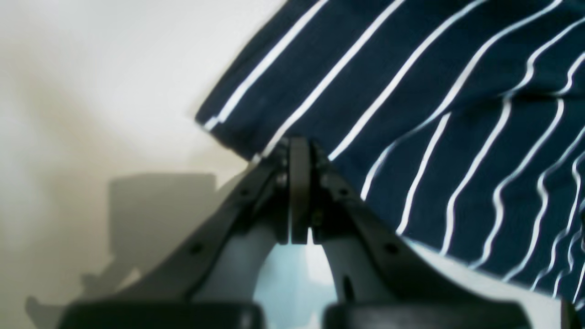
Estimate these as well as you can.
[request] closer one? the spot at pixel 112,151 / the spot at pixel 438,239
[reply] Of the spot at pixel 112,151 and the spot at pixel 438,239, the lower depth value goes to the spot at pixel 112,151.
[request] Give me the direct distance from the spot at pixel 367,297 to the t-shirt at pixel 434,114.
[reply] From the spot at pixel 367,297 to the t-shirt at pixel 434,114 it is 12.8 cm.
[request] What's the camera's distance to the t-shirt at pixel 434,114?
[reply] Looking through the camera, the t-shirt at pixel 434,114 is about 15.1 cm away.
[request] For this image, is the spot at pixel 198,65 less than 4.7 cm away from the camera? True or false?
[reply] False.
[request] Work out how far the spot at pixel 301,62 is from the camera's viewpoint.
[reply] Measured from the camera, the spot at pixel 301,62 is 12.9 cm away.
[request] Checking: how far is the spot at pixel 112,151 from the spot at pixel 262,282?
[reply] The 3D distance between the spot at pixel 112,151 and the spot at pixel 262,282 comes to 9.6 cm.
[request] What is the depth value of the spot at pixel 367,297?
[reply] Measured from the camera, the spot at pixel 367,297 is 6.4 cm away.
[request] Not the pixel distance, the real one: how far is the spot at pixel 301,62 from the spot at pixel 198,65?
[reply] The real-world distance between the spot at pixel 301,62 and the spot at pixel 198,65 is approximately 5.1 cm.
